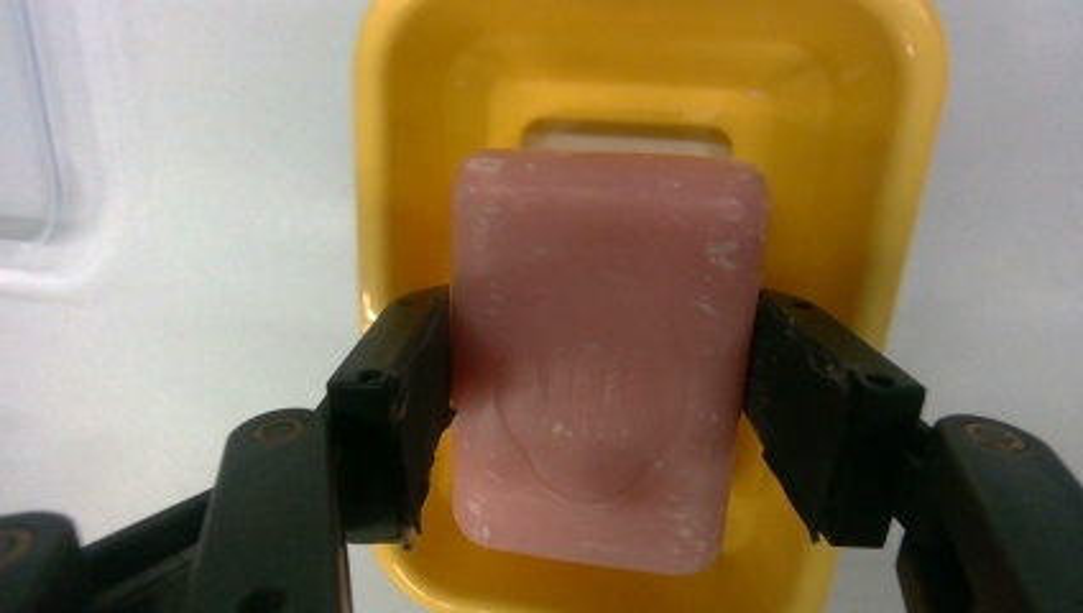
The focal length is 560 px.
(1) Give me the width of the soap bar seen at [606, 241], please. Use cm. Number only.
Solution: 4.3
